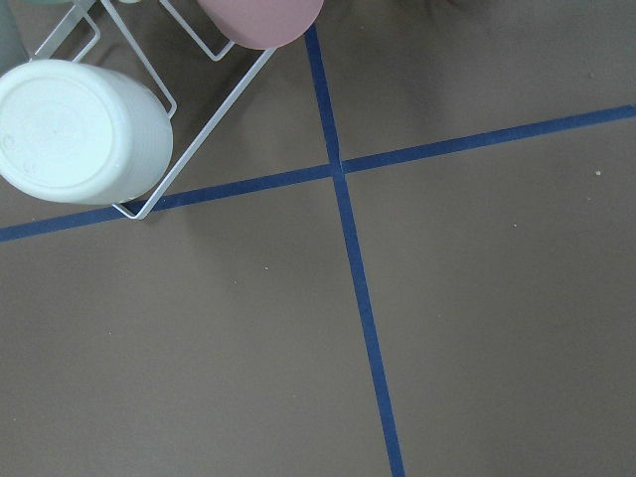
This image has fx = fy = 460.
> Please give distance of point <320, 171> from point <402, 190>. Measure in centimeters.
It comes to 6.4 centimetres.
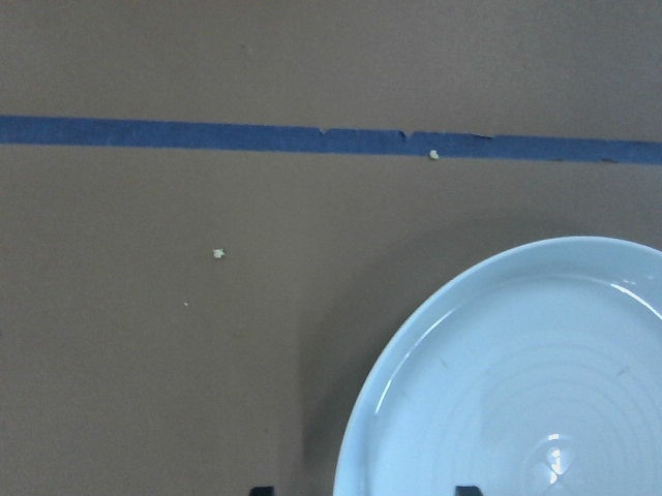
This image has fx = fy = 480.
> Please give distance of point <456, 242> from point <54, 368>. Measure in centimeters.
It comes to 15.0 centimetres.
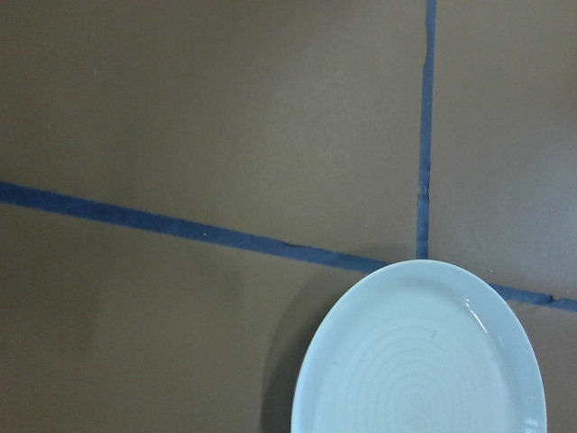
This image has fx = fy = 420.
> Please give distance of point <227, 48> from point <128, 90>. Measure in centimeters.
It comes to 6.8 centimetres.
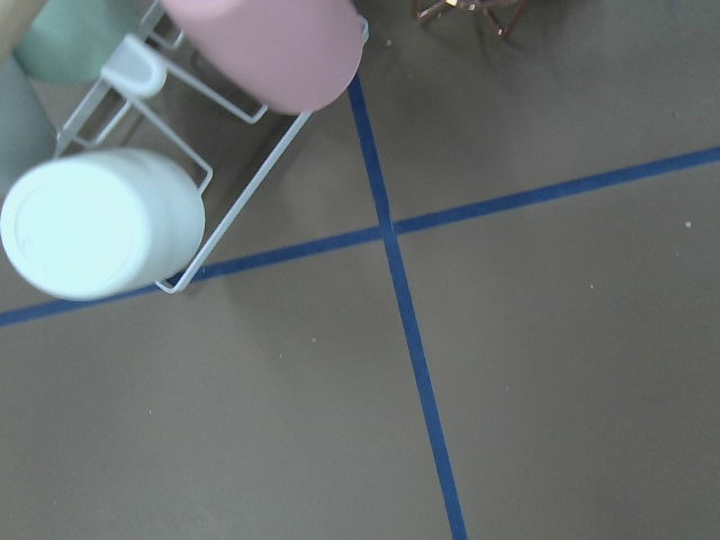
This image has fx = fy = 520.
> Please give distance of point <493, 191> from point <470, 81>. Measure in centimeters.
It comes to 7.7 centimetres.
